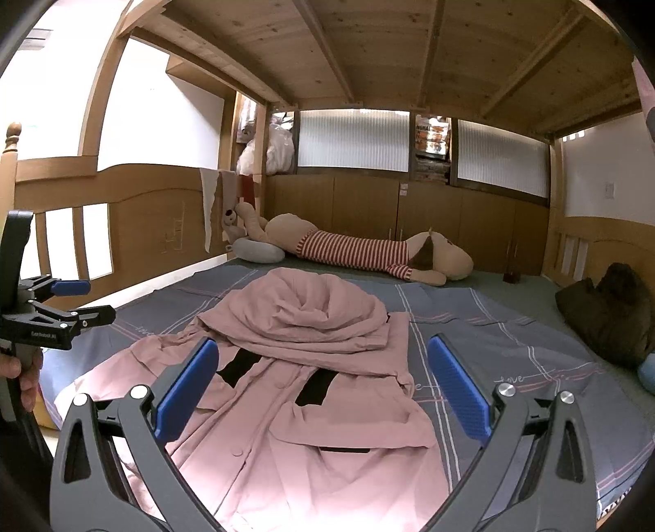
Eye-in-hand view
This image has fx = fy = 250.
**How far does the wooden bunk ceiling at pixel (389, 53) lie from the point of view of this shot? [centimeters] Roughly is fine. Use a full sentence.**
Relative to the camera, the wooden bunk ceiling at pixel (389, 53) sits at a depth of 70 centimeters.

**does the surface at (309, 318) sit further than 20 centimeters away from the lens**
Yes.

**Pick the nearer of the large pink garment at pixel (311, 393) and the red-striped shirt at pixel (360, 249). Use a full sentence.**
Between the large pink garment at pixel (311, 393) and the red-striped shirt at pixel (360, 249), the one closer to the camera is the large pink garment.

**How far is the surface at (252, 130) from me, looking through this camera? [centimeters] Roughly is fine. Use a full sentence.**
The surface at (252, 130) sits 141 centimeters from the camera.

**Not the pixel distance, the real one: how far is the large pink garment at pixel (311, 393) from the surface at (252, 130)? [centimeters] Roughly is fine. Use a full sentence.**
The distance of the large pink garment at pixel (311, 393) from the surface at (252, 130) is about 156 centimeters.

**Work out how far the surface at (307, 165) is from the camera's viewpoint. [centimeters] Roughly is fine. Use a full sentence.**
From the viewpoint of this photo, the surface at (307, 165) is 152 centimeters away.

